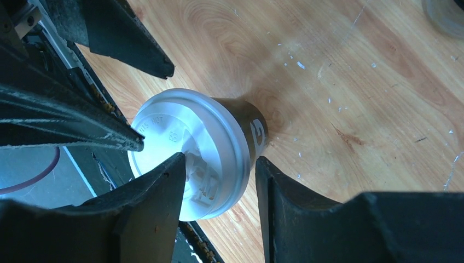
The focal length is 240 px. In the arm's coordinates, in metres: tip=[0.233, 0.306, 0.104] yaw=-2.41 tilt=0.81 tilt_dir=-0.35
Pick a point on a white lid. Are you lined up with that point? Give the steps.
White lid: pixel (186, 124)
Spot straight below the gripper: (220, 158)
Error right in the picture ≈ -0.013 m
Error up in the picture ≈ 0.023 m
Picture right, in the arm's axes = (cos(yaw), sin(yaw)) = (cos(-2.41), sin(-2.41)) = (-0.744, -0.668)
Picture up, in the arm's axes = (-sin(yaw), cos(yaw)) = (0.668, -0.744)
Move = error right × picture right + error up × picture up = -0.013 × (-0.744, -0.668) + 0.023 × (0.668, -0.744) = (0.025, -0.008) m
Target = tip + move = (0.233, 0.306) + (0.025, -0.008) = (0.258, 0.298) m
Distance to move = √(0.025² + (-0.008)²) = 0.026 m
Lined up (within 0.02 m)? 0.026 ≥ 0.02, so no
